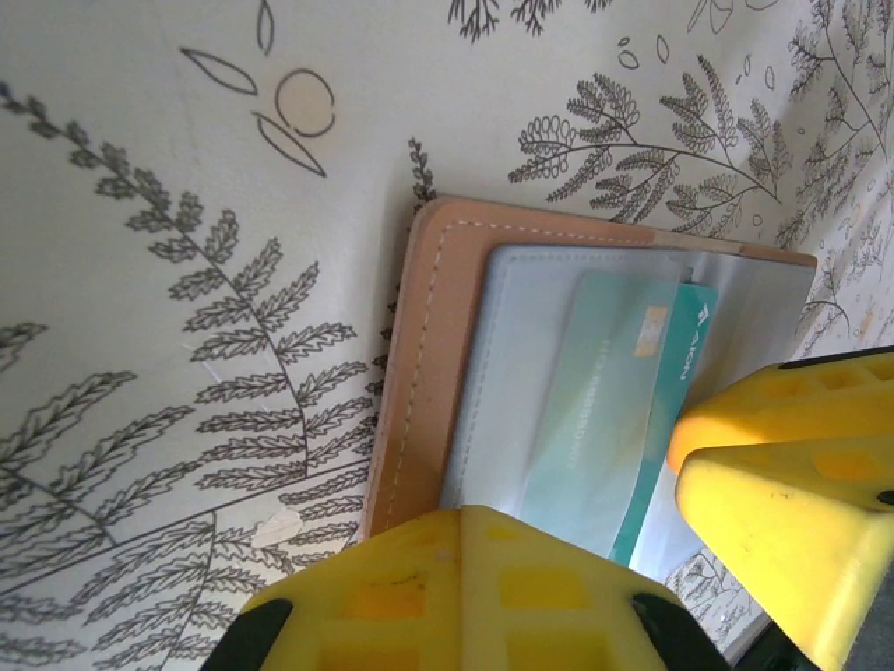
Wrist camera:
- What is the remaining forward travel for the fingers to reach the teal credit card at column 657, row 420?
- 4.1 cm.
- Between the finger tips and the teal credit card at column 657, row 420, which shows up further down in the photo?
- The finger tips.
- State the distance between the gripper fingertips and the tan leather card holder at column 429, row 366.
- 3.3 cm.
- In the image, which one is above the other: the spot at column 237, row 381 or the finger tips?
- The spot at column 237, row 381.
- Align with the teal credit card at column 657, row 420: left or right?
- Right.
